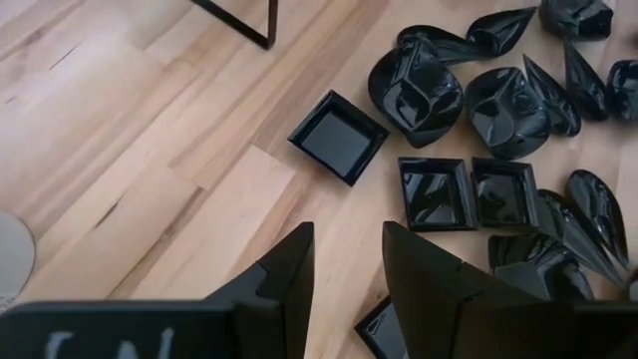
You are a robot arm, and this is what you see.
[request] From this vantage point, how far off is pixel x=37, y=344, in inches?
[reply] I'd say 1.4 in.
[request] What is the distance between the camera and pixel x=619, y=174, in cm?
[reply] About 33.0 cm from the camera.
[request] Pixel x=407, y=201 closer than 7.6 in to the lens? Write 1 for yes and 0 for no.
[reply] 0
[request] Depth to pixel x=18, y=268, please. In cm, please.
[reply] Pixel x=18, y=268 sits about 19.2 cm away.
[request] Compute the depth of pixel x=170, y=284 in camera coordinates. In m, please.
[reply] That's 0.212 m.
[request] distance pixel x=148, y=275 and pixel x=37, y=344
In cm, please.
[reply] About 20.0 cm apart.
